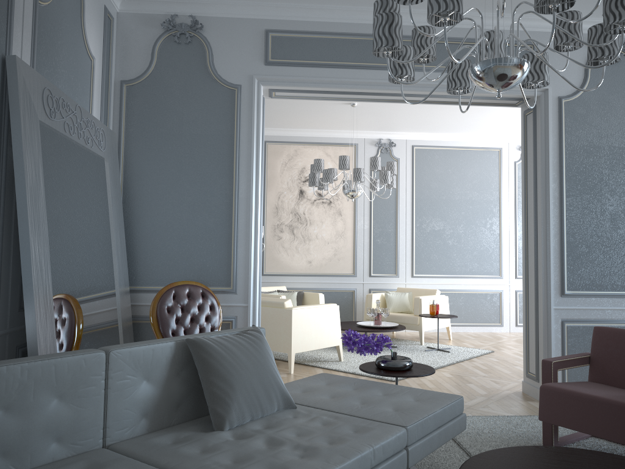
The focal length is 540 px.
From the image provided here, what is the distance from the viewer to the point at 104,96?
349cm

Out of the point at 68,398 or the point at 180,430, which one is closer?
the point at 68,398

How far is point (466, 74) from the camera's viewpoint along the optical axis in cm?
252

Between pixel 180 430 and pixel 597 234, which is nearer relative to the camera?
pixel 180 430

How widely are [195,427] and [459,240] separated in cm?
612

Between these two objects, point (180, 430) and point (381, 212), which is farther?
point (381, 212)

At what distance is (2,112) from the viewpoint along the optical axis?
2198mm

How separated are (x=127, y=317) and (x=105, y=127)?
1.19m

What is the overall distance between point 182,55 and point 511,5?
2.30 meters

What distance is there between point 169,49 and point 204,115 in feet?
1.71

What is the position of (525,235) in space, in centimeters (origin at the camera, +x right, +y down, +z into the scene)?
(161, 8, 410)

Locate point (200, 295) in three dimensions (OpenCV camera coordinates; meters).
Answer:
(-0.72, 0.45, 3.47)

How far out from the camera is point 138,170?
368cm

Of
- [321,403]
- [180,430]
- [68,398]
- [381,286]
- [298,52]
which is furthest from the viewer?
[381,286]

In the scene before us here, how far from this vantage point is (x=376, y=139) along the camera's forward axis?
24.7 ft

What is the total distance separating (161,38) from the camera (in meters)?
3.73

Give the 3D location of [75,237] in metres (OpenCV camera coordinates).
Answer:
(-1.19, 0.06, 2.71)

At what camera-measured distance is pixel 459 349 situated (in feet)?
19.5

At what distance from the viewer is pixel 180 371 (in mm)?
2043

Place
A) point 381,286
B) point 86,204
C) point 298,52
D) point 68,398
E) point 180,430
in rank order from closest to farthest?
point 68,398 < point 180,430 < point 86,204 < point 298,52 < point 381,286

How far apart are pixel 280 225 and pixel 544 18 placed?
18.0 feet

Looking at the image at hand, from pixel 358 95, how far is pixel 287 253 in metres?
3.69

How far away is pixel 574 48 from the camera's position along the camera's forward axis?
7.87 feet
